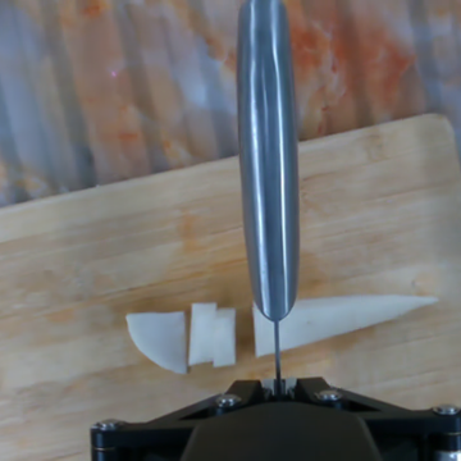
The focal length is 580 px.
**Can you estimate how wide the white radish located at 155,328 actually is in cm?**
2.7 centimetres.

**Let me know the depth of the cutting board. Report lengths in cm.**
32.0 centimetres.

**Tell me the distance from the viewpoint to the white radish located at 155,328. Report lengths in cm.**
31.6 centimetres.

